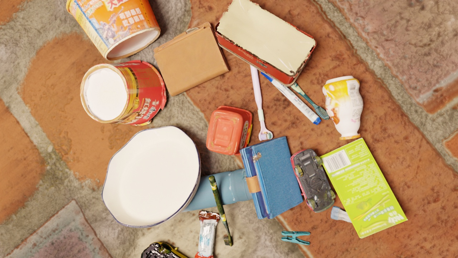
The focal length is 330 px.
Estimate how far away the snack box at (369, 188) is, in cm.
58.2
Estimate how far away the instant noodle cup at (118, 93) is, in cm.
64.2
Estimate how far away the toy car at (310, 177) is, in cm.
60.2
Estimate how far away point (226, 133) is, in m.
0.58
